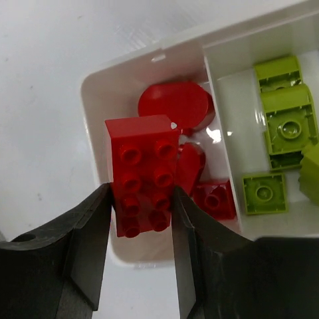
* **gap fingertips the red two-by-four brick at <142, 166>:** 3 centimetres
